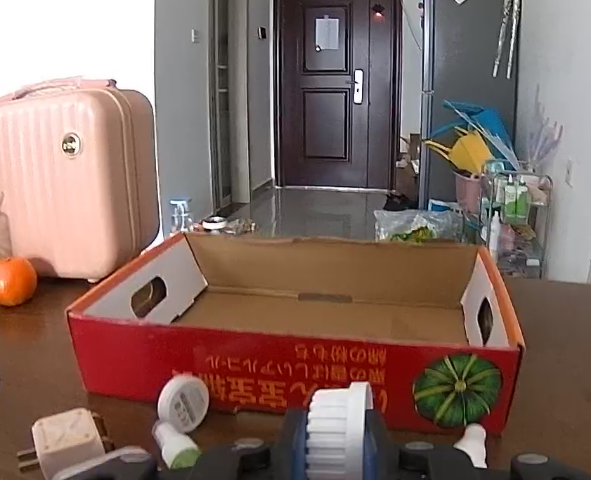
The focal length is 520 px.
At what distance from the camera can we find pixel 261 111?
460.8 centimetres

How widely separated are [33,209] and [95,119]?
0.146 meters

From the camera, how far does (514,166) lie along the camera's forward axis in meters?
2.161

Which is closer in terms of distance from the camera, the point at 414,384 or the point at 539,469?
the point at 539,469

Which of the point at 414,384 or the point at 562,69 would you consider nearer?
the point at 414,384

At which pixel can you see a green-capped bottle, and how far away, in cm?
[178, 447], 29.0 cm

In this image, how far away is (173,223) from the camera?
311.8 cm

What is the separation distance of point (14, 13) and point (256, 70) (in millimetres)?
2172

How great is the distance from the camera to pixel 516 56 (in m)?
2.727

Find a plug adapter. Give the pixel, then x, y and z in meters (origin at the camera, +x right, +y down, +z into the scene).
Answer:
(68, 441), at (-0.141, 0.119, 0.282)

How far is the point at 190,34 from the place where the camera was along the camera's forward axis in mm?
3200

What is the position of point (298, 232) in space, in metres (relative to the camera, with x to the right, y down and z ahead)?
(0.019, -0.048, 3.607)

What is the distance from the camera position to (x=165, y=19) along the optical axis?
2833mm

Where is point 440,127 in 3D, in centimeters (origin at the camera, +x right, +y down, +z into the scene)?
(81.8, -65.8, 288.7)

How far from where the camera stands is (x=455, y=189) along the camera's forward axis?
9.641 ft

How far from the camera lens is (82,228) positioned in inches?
23.55

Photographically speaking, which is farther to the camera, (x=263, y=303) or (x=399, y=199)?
(x=399, y=199)

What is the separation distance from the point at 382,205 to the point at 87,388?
4.076 m

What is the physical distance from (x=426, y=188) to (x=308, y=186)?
2077 mm
